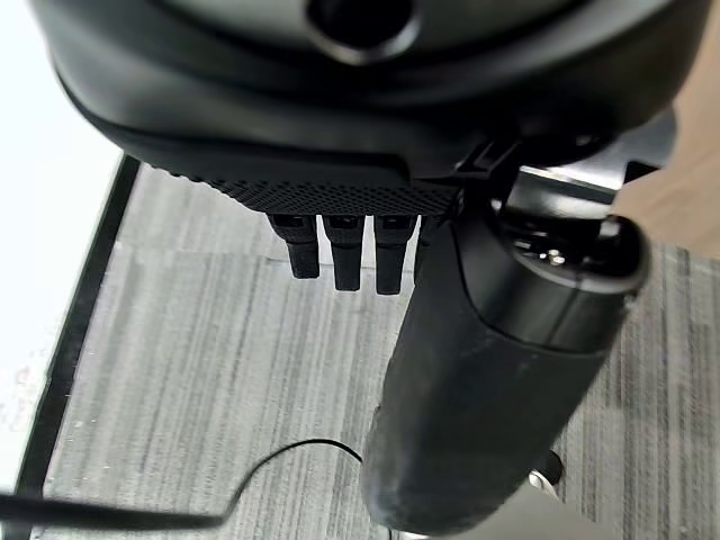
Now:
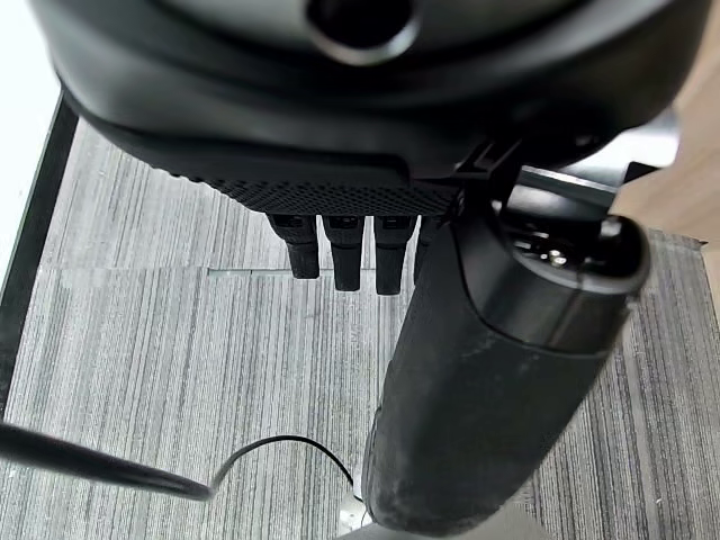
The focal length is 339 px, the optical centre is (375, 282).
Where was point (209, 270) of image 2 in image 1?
[268, 259]
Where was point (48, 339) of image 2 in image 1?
[121, 308]
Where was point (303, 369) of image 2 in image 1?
[345, 361]
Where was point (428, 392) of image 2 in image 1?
on the gripper
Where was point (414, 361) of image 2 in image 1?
on the gripper
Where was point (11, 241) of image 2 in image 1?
[95, 217]
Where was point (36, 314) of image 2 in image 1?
[111, 284]
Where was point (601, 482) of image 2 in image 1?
[627, 503]
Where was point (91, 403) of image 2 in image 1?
[154, 368]
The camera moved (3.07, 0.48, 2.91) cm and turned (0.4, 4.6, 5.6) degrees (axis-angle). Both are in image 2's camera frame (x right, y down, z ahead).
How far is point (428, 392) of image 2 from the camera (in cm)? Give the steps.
Same point in image 1: it moves with the camera, so can't triangulate
Estimated depth: about 7.1 cm
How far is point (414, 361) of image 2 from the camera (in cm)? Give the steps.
Same point in image 1: it moves with the camera, so can't triangulate
Estimated depth: about 7.4 cm
